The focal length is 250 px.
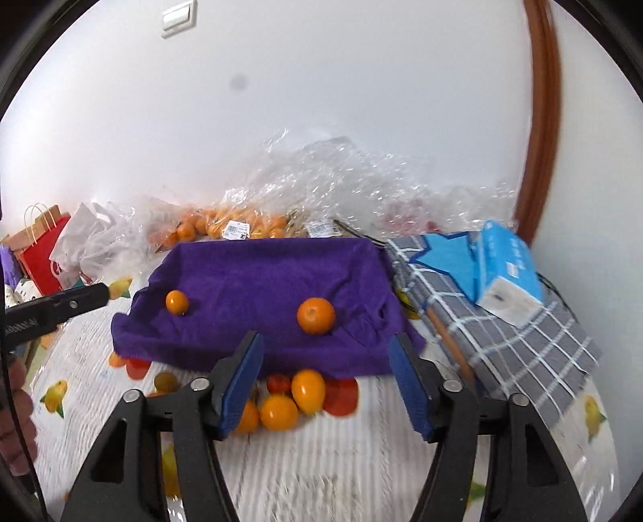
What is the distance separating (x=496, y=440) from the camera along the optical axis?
55 millimetres

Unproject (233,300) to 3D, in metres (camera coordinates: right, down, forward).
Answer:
(-0.125, 0.037, 0.318)

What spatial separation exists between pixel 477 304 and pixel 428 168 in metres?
0.31

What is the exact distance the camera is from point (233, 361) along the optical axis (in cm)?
8.7

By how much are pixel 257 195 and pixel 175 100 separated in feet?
1.00

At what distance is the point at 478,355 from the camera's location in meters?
0.20

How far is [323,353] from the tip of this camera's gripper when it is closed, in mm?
99

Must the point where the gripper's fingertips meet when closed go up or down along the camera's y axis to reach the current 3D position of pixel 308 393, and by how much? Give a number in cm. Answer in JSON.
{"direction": "down", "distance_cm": 6.9}

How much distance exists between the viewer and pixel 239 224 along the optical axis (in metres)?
0.44

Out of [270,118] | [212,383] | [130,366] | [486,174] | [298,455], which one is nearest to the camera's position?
[212,383]

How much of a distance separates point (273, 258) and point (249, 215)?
122 millimetres

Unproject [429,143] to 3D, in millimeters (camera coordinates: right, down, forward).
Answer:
(207, -262, 418)

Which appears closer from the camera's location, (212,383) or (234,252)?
(212,383)

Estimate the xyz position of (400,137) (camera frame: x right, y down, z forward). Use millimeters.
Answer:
(147, -266, 418)

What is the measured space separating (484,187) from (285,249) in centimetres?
45.7

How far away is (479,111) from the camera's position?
360mm

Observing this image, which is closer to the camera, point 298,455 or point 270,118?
point 298,455

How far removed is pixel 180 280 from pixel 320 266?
0.748ft

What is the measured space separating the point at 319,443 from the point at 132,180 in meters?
0.70

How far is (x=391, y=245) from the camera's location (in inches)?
13.30

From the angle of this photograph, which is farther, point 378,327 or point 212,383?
point 378,327

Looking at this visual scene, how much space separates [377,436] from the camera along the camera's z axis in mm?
185

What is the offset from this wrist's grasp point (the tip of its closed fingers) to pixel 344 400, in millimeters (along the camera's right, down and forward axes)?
(17, 87, 87)

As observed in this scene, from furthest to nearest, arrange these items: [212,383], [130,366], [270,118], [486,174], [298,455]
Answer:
1. [486,174]
2. [270,118]
3. [130,366]
4. [298,455]
5. [212,383]

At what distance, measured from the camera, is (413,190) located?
0.43m

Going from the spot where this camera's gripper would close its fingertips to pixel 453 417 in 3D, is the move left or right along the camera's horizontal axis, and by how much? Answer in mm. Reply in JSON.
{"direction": "right", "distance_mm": 37}

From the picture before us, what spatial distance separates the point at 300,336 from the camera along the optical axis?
0.894 feet
